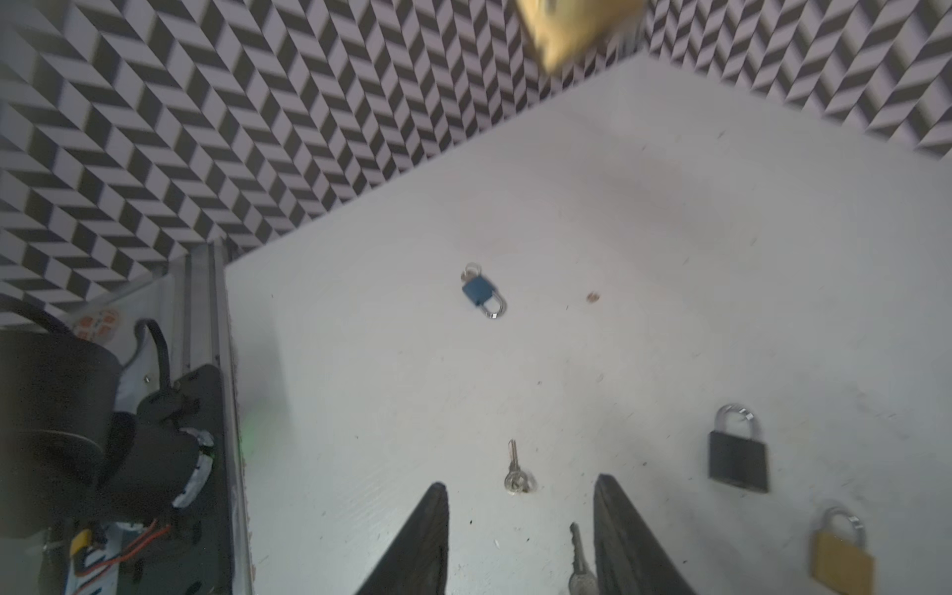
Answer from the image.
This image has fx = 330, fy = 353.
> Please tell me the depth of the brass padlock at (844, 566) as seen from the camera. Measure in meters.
0.179 m, roughly.
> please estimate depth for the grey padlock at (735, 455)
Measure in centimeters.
21.5 cm or so.
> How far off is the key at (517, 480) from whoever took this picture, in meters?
Roughly 0.237 m.
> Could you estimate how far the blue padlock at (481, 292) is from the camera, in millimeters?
Maybe 321 mm.
